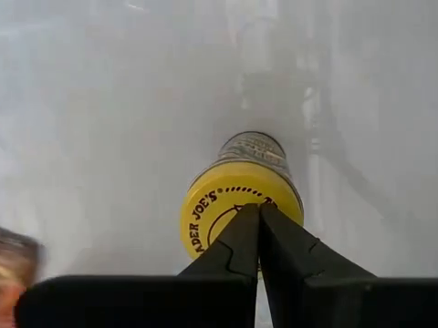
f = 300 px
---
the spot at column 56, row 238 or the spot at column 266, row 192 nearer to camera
the spot at column 266, row 192
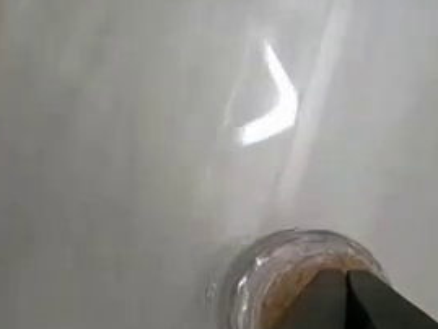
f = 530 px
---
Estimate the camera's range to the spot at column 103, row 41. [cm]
around 15.0 centimetres
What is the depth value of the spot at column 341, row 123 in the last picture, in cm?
around 15.4 centimetres
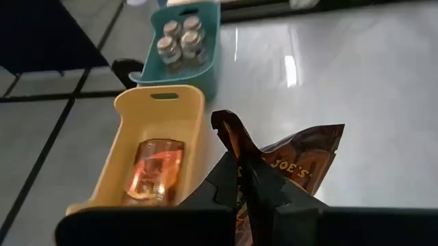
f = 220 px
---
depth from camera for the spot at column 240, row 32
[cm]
around 47.5 centimetres
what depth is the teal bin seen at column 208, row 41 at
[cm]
around 44.0 centimetres
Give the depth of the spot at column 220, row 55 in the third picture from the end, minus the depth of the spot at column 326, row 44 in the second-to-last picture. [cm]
4.1 centimetres
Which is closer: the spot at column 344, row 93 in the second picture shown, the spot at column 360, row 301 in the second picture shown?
the spot at column 360, row 301 in the second picture shown
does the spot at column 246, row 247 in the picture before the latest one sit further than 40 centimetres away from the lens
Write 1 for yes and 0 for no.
0
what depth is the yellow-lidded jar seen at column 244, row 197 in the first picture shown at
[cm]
around 10.9 centimetres
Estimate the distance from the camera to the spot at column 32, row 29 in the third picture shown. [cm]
around 160.1 centimetres
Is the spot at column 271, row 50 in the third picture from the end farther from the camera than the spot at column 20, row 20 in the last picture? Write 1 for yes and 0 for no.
0
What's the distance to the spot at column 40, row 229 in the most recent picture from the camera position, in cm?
around 128.7 centimetres
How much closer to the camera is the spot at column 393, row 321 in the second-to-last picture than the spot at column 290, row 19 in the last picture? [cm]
38.8 centimetres
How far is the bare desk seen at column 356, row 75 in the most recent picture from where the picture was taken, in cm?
around 36.0 centimetres
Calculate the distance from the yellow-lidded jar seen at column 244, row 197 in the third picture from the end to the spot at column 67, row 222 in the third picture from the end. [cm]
around 19.5 centimetres
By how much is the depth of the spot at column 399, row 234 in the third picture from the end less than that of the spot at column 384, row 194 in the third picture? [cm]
5.9 centimetres
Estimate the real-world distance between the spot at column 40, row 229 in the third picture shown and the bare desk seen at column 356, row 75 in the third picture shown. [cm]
around 172.7 centimetres
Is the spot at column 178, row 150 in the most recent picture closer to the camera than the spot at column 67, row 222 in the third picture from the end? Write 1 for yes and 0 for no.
0
